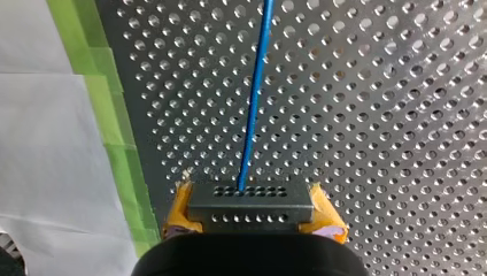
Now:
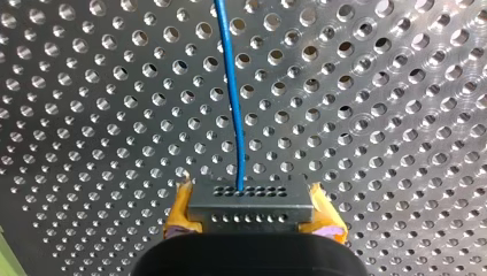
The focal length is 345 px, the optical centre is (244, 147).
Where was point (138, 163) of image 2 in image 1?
hidden
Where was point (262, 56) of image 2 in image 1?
[374, 153]
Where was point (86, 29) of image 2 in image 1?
[263, 129]
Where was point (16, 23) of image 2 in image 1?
[219, 122]
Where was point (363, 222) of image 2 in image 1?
[429, 261]
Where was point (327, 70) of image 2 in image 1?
[416, 164]
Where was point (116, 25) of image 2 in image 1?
[283, 129]
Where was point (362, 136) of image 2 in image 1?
[435, 205]
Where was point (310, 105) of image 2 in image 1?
[402, 183]
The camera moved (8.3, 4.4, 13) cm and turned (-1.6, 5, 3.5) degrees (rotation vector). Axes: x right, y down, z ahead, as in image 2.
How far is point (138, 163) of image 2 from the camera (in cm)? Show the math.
Match in image 1: hidden, so can't triangulate
Depth ≈ 26.4 cm
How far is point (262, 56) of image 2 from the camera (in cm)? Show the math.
Match in image 1: (374, 153)
Lens distortion: small
Without the rotation = (374, 153) rotated by (1.6, -5, -3.5) degrees = (340, 137)
Disparity in y = 137 - 56 = 81 px
Pixels from centre = 137 - 147 = -10 px
Depth = (focal length × move down - pixels from centre × move ahead) / disparity = (345 × 4.4 - (-10) × 13) / 81 = (1518 - (-130)) / 81 = 1648 / 81 = 20.3 cm
